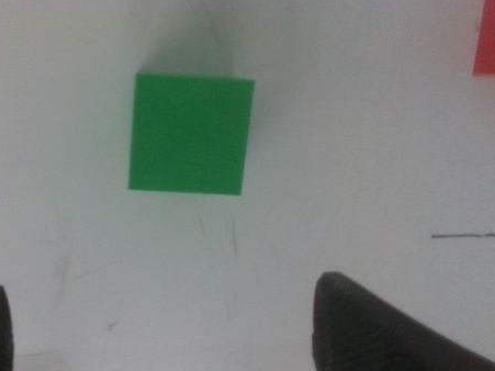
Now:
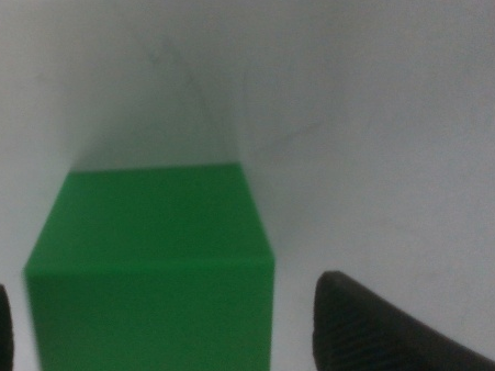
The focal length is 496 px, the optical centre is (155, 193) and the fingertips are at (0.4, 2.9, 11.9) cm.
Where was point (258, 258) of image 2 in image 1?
[243, 77]
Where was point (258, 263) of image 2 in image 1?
[243, 80]
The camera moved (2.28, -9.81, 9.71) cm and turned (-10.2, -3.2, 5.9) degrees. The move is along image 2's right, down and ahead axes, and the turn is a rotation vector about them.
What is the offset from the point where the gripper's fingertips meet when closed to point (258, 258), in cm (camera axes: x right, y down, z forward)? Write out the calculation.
Same point in image 1: (243, 77)
Lens distortion: small
Without the rotation = (243, 77) rotated by (10.2, 3.2, -5.9) degrees = (260, -34)
Shift in y = -34 - 258 = -292 px
Pixels from centre = -34 - 193 = -227 px
Depth = (focal length × move down - pixels from centre × move ahead) / shift = (496 × (-9.81) - (-227) × 9.71) / (-292) = (-4865.76 - (-2204.17)) / (-292) = -2661.59 / (-292) = 9.1 cm
Right of the camera = (x - centre x) × depth / focal length = (258 - 155) × 9.1 / 496 = 1.9 cm
Down from the camera = (y - centre y) × depth / focal length = (258 - 193) × 9.1 / 496 = 1.2 cm
From the fingertips = (right, down, depth) - fingertips = (1.9, 1.2, 9.1) - (0.4, 2.9, 11.9) = (1.5, -1.7, -2.8) cm
Would closing now pinch that exact spot? no
